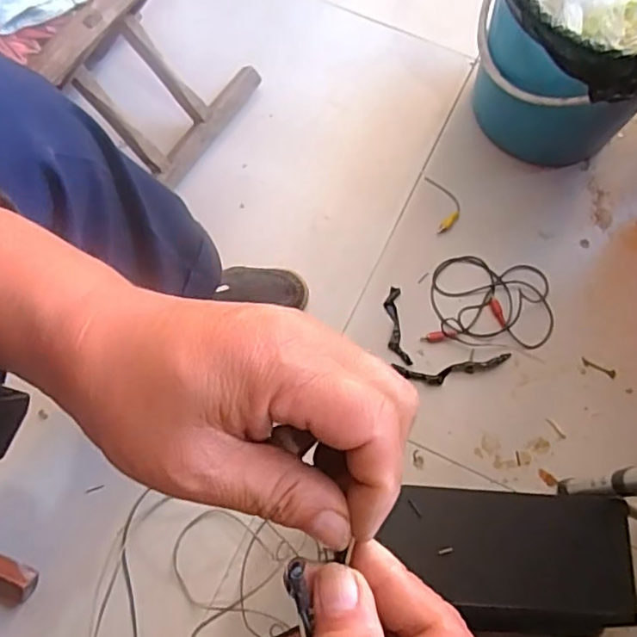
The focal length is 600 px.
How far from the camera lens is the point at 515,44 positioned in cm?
71.8

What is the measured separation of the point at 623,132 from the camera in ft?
2.860

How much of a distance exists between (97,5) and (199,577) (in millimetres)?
598

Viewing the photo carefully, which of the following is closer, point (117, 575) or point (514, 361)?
point (117, 575)

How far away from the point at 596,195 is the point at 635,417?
31.4 centimetres

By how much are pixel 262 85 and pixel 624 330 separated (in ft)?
2.032

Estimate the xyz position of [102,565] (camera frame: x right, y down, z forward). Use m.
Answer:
(-0.241, 0.276, 0.669)

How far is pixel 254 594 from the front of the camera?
661 mm

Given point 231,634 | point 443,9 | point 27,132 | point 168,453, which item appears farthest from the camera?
point 443,9

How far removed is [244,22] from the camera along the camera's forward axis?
0.944 m

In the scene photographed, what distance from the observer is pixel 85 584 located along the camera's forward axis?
26.09 inches

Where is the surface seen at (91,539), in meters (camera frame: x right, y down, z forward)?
(-0.258, 0.251, 0.683)

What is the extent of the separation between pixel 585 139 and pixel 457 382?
1.236 ft

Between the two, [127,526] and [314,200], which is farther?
[314,200]

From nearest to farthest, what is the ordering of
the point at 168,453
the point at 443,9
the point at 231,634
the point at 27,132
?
1. the point at 168,453
2. the point at 27,132
3. the point at 231,634
4. the point at 443,9

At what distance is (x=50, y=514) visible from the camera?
0.700m

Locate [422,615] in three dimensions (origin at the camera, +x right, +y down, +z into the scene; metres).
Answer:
(0.034, 0.098, 0.198)

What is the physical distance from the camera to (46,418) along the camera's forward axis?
28.55 inches

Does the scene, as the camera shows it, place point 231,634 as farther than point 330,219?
No

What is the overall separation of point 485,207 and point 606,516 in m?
0.432

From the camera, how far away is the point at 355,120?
89.9 cm

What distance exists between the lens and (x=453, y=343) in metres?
0.772

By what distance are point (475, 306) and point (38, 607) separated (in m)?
0.626
